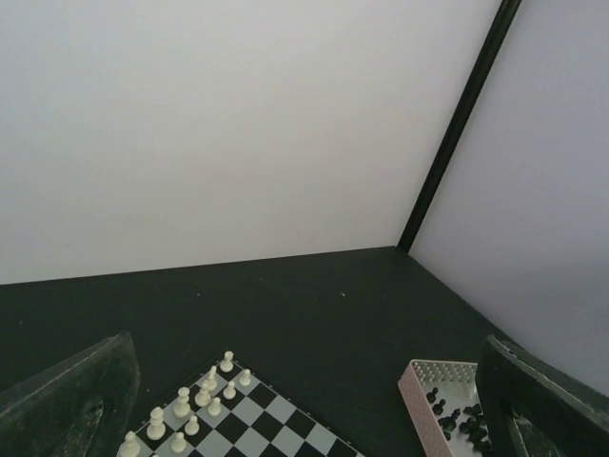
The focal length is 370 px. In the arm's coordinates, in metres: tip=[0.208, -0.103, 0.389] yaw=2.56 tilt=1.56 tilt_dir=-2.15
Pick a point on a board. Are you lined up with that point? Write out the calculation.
Board: pixel (261, 423)
Spot straight below the gripper: below the image
Gap right in the image ≈ 0.032 m
Gap up in the image ≈ 0.243 m
Image right, in the arm's axes = (cos(yaw), sin(yaw)) = (cos(2.56), sin(2.56)) = (-0.836, 0.549)
Image up, in the arm's axes = (-sin(yaw), cos(yaw)) = (-0.549, -0.836)
Move = gap right × image right + gap up × image up = 0.032 × (-0.836, 0.549) + 0.243 × (-0.549, -0.836) = (-0.160, -0.186) m
Target = tip + move = (0.208, -0.103) + (-0.160, -0.186) = (0.048, -0.289) m
Distance to move = √((-0.160)² + (-0.186)²) = 0.245 m
Lined up (within 0.02 m)? 0.245 ≥ 0.02, so no
